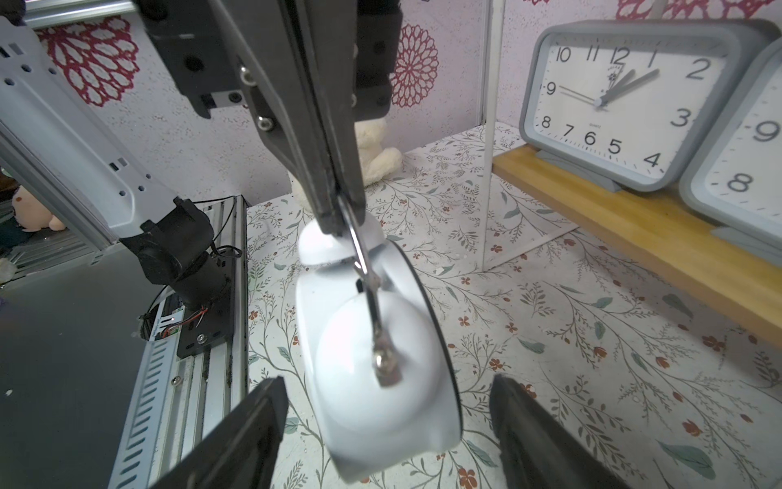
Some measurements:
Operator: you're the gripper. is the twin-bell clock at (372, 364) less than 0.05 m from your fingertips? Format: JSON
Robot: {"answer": true}
